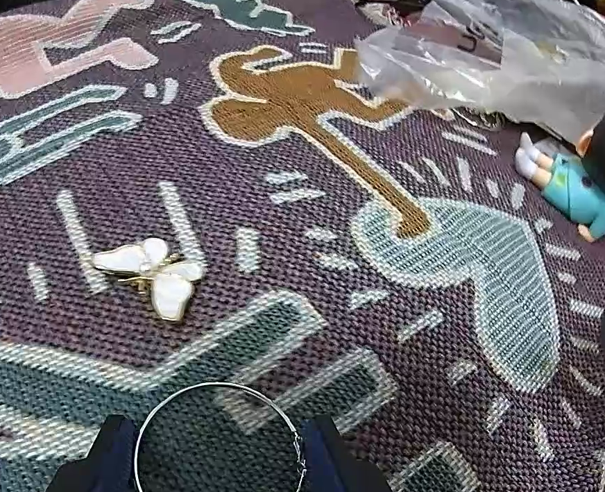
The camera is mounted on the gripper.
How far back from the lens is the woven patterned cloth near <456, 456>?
Estimated at 127mm.
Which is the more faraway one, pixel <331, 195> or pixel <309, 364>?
Pixel <331, 195> is further.
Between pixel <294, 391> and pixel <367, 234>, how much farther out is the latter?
About 54mm further away.
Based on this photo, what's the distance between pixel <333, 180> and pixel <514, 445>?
Close to 141mm.
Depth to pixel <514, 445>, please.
Pixel <514, 445> sits about 133mm away.
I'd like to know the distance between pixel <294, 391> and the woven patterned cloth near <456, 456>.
roughly 62mm
